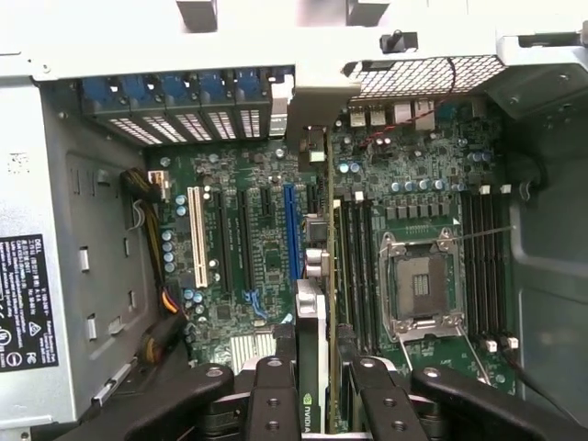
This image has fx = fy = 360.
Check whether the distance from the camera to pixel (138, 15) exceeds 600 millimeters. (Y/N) N.
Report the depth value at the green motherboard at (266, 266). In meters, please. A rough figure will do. 0.32
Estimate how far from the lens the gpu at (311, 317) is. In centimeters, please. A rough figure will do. 13
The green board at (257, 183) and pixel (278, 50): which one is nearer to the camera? pixel (278, 50)
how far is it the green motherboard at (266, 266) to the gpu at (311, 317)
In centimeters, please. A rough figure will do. 19
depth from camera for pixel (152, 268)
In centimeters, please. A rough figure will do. 31
